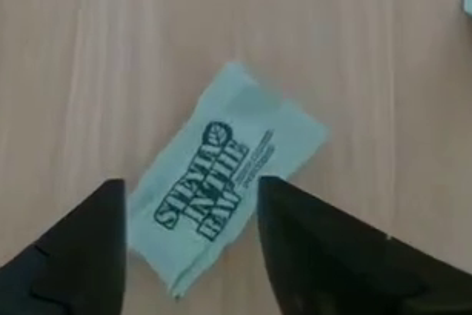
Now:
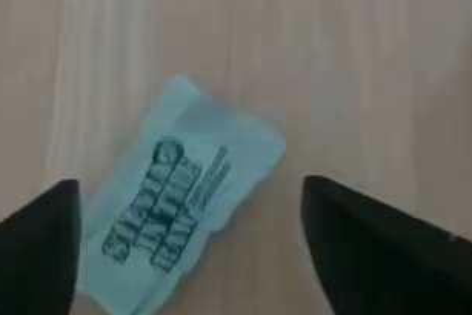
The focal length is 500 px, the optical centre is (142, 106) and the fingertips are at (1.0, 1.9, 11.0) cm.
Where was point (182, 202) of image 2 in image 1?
[229, 179]
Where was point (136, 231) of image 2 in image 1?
[185, 203]
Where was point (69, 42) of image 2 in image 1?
[89, 23]
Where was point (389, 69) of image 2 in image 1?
[378, 57]
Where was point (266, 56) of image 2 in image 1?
[272, 41]
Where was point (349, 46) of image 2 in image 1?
[343, 35]
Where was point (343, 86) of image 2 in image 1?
[338, 71]
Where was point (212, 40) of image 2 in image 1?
[224, 25]
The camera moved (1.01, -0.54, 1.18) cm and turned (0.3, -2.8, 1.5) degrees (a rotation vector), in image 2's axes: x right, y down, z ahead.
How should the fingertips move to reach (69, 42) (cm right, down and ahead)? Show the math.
Match in image 1: (89, 23)
Lens distortion: small
Without the rotation = (89, 23) rotated by (-0.3, 2.8, -1.5) degrees = (112, 27)
Disparity in x = 112 - 69 = 43 px
Pixels from centre = 112 - 142 = -30 px
Depth = (focal length * move right - pixels from centre * move ahead) / disparity = (500 * 1.01 - (-30) * 1.18) / 43 = (505 - (-35.4)) / 43 = 540.4 / 43 = 12.6 cm
Right of the camera = (x - centre x) * depth / focal length = (69 - 142) * 12.6 / 500 = -1.8 cm
Down from the camera = (y - centre y) * depth / focal length = (42 - 106) * 12.6 / 500 = -1.6 cm
From the fingertips = (right, down, depth) - fingertips = (-1.8, -1.6, 12.6) - (1.0, 1.9, 11.0) = (-2.8, -3.5, 1.6) cm
Between the fingers? no
